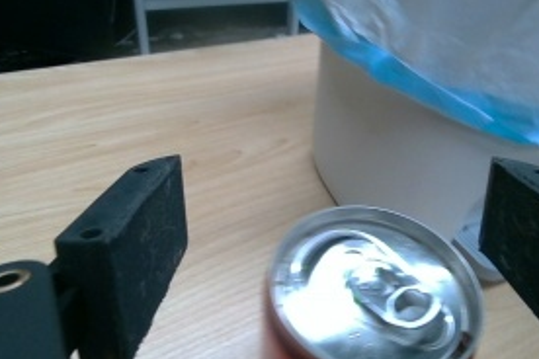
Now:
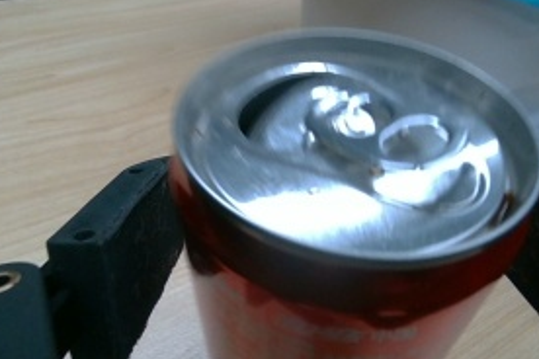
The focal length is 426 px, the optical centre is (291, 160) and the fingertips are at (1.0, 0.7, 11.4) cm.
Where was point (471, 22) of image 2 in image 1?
[456, 143]
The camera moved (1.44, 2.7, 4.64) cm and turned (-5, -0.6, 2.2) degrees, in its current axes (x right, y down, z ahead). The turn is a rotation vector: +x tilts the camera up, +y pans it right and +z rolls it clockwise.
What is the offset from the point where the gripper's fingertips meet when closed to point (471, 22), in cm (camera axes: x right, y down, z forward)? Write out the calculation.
Same point in image 1: (456, 143)
Lens distortion: small
With the camera's turn undone = (456, 143) rotated by (5, 0.6, -2.2) degrees = (461, 99)
Parallax in y = 99 − 22 = 77 px
Pixels from centre = 99 − 160 = -61 px
Depth = (focal length × move down − pixels from centre × move ahead) / parallax = (426 × 2.7 − (-61) × 4.64) / 77 = (1150.2 − (-283.04)) / 77 = 1433.24 / 77 = 18.6 cm
Right of the camera = (x − centre x) × depth / focal length = (471 − 291) × 18.6 / 426 = 7.9 cm
Down from the camera = (y − centre y) × depth / focal length = (22 − 160) × 18.6 / 426 = -6.0 cm
From the fingertips = (right, down, depth) − fingertips = (7.9, -6.0, 18.6) − (1.0, 0.7, 11.4) = (6.9, -6.7, 7.2) cm
Between the fingers? no
